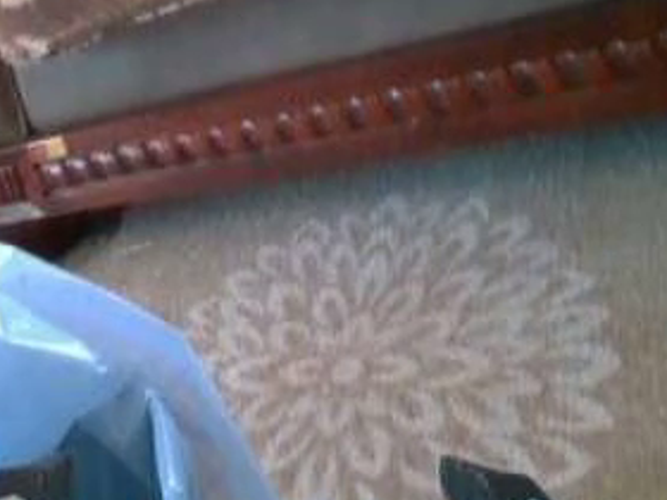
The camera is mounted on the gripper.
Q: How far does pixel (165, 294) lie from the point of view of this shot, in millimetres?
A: Maybe 907 mm.
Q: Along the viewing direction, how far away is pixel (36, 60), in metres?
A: Depth: 0.776 m.
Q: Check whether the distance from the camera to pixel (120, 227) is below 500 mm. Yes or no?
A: No.
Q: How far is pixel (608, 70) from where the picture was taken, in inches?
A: Depth: 27.8 in.
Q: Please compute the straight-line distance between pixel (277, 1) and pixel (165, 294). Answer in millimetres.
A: Roughly 303 mm.
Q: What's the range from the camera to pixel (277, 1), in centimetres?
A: It's about 76.1 cm away.
